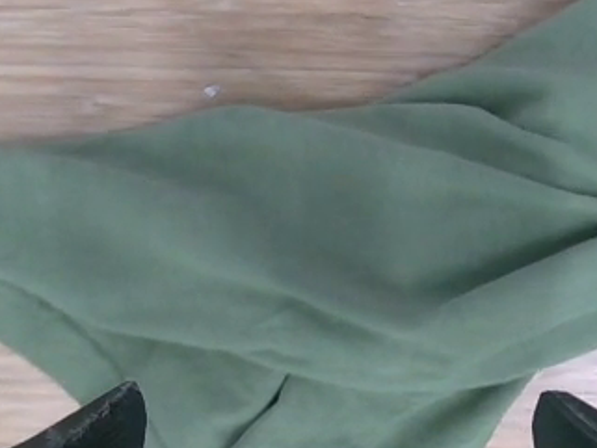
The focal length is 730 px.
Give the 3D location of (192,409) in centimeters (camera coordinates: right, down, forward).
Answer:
(-3.6, 6.4, 24.8)

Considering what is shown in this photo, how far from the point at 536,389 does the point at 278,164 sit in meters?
0.124

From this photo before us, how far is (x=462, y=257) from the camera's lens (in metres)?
0.211

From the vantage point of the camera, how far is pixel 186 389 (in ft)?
0.820

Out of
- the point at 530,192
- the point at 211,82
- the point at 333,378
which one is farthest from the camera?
the point at 211,82

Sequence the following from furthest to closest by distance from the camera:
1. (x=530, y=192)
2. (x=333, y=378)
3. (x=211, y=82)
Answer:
(x=211, y=82) > (x=333, y=378) > (x=530, y=192)

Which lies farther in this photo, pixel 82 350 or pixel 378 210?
pixel 82 350

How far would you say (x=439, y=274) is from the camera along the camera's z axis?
0.697 ft

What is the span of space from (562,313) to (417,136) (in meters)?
0.067

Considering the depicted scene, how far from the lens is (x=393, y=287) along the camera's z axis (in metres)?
0.215

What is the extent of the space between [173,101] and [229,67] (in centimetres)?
2.1

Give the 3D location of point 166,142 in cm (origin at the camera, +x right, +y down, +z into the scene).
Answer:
(-4.1, -2.5, 24.1)

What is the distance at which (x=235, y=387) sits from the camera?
9.66 inches

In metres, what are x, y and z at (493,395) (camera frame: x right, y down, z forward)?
(0.066, 0.057, 0.237)

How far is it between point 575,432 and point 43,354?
0.651 feet

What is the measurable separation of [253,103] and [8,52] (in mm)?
80

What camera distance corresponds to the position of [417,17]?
23.9 centimetres

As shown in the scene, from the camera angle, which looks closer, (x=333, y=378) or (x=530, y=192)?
(x=530, y=192)

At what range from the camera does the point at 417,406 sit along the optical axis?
0.800 feet

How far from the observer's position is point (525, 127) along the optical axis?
0.676 feet

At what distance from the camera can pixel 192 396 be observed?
0.249 meters

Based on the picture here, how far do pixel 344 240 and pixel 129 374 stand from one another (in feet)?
0.318

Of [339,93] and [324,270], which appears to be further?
[339,93]
